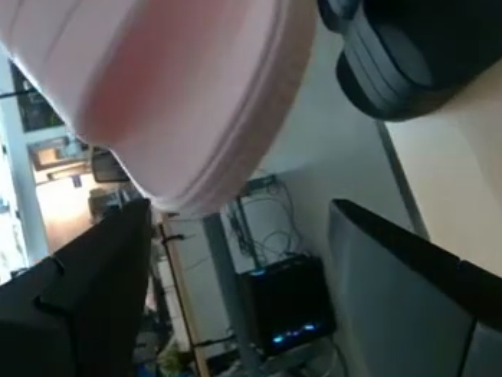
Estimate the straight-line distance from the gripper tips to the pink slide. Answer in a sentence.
The gap is 7.3 centimeters.

